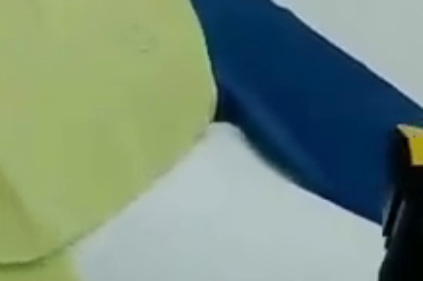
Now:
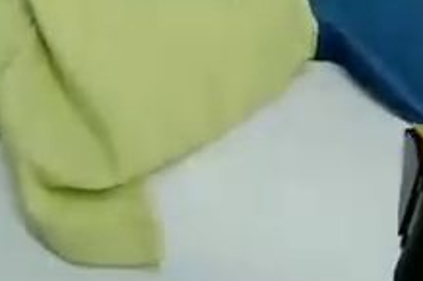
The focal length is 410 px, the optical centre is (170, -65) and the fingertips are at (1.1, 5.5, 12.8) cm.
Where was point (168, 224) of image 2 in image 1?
out of view
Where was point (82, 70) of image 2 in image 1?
out of view
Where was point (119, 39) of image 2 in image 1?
[21, 99]
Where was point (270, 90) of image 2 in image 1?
[171, 157]
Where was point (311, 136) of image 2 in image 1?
[212, 205]
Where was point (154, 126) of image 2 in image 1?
[59, 198]
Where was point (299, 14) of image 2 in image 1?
[200, 67]
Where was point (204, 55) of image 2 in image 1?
[105, 118]
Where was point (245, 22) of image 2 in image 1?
[145, 79]
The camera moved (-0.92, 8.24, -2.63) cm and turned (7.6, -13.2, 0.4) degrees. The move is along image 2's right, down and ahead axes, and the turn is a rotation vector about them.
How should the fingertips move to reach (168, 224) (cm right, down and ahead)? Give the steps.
Match in image 1: out of view, so can't triangulate
Estimated depth ≈ 17.6 cm
Right of the camera ≈ -0.1 cm
Down from the camera ≈ 15.2 cm
From the fingertips = (right, down, depth) − fingertips = (-0.1, 15.2, 17.6) − (1.1, 5.5, 12.8) = (-1.2, 9.7, 4.8) cm
Between the fingers? no
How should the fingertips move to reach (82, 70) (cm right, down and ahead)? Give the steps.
Match in image 1: out of view, so can't triangulate
Estimated depth ≈ 27.0 cm
Right of the camera ≈ -6.1 cm
Down from the camera ≈ 9.4 cm
From the fingertips = (right, down, depth) − fingertips = (-6.1, 9.4, 27.0) − (1.1, 5.5, 12.8) = (-7.2, 3.9, 14.2) cm
Between the fingers? no
